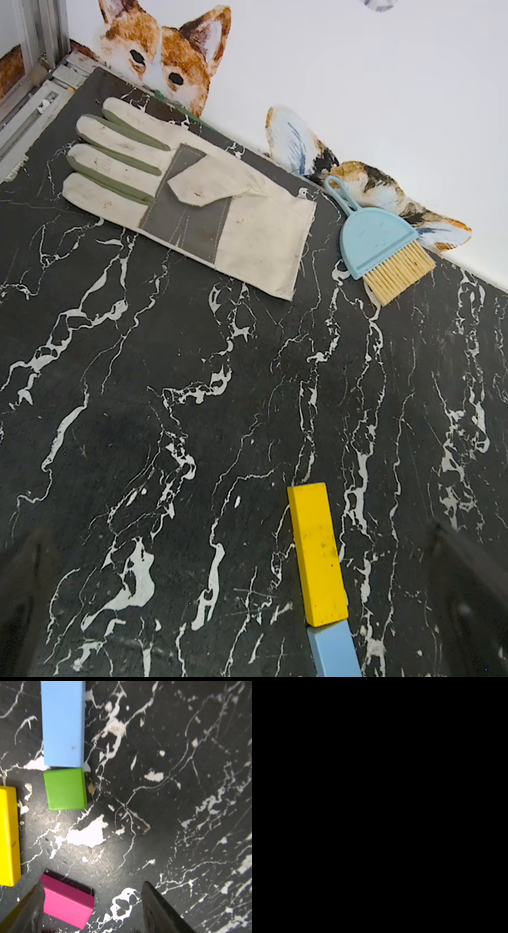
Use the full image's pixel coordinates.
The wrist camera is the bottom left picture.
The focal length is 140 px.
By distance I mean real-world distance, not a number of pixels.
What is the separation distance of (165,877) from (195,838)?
4.5 centimetres

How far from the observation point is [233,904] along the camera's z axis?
0.164m

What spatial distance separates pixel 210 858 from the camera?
14.9 centimetres

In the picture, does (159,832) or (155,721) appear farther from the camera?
(159,832)

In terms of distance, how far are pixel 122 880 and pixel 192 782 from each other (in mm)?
105

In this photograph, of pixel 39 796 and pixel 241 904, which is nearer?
pixel 39 796

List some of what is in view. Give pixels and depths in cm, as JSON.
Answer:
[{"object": "magenta block", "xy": [67, 901], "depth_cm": 12.6}, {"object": "green stub", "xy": [65, 789], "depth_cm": 10.3}]

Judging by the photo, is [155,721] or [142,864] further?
[142,864]

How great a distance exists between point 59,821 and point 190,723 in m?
0.128

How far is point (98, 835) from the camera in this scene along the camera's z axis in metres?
0.130

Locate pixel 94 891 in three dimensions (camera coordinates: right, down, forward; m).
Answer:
(-0.034, 0.084, 0.144)

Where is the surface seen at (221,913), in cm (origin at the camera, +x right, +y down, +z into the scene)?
(9.2, 9.9, 16.5)

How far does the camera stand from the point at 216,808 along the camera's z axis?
0.138 m

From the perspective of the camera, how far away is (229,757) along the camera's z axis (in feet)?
0.423

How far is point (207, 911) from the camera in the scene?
163mm

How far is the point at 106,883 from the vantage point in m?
0.143

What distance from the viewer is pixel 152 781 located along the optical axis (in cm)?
12.5
